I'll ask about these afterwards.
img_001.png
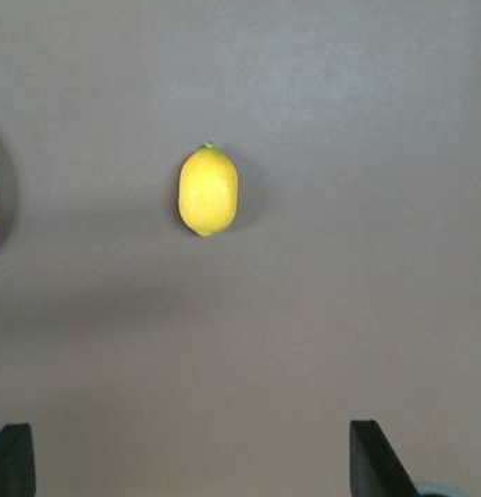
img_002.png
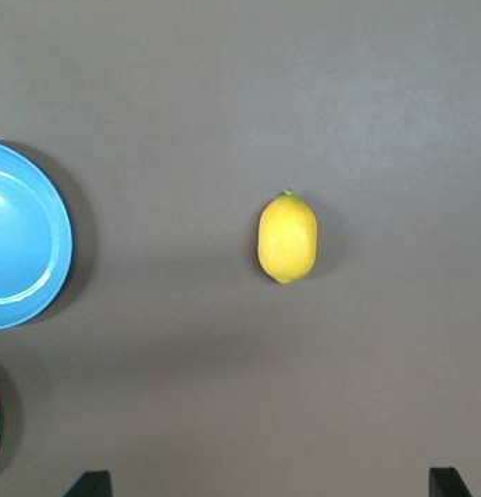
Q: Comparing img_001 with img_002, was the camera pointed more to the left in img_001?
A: No
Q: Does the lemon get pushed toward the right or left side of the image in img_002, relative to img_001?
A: Right
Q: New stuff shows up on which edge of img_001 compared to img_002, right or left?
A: Right
